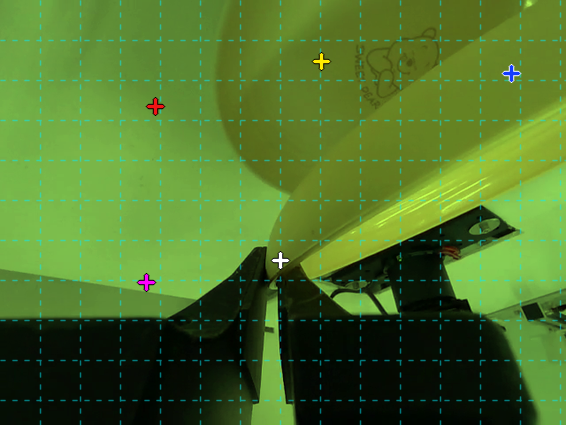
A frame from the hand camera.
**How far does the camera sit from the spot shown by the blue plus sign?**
6.9 centimeters

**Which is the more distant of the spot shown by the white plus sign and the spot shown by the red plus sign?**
the spot shown by the red plus sign

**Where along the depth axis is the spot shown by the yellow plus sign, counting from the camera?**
17.8 centimeters

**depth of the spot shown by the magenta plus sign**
40.6 centimeters

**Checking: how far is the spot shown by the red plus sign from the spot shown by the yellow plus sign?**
9.6 centimeters

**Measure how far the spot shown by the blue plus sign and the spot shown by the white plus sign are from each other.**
7.8 centimeters

